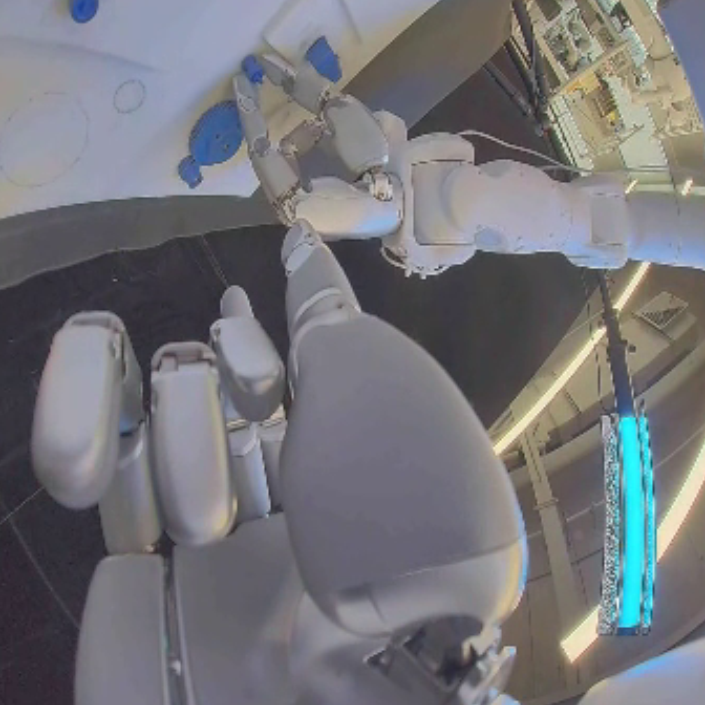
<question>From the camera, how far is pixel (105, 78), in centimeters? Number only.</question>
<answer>9.7</answer>
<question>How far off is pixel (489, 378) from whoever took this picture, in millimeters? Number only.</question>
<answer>987</answer>
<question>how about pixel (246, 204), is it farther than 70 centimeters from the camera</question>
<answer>No</answer>
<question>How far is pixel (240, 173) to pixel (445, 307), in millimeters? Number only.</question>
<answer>755</answer>
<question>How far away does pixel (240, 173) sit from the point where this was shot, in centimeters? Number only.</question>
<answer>31.8</answer>
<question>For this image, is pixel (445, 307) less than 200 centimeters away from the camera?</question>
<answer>Yes</answer>
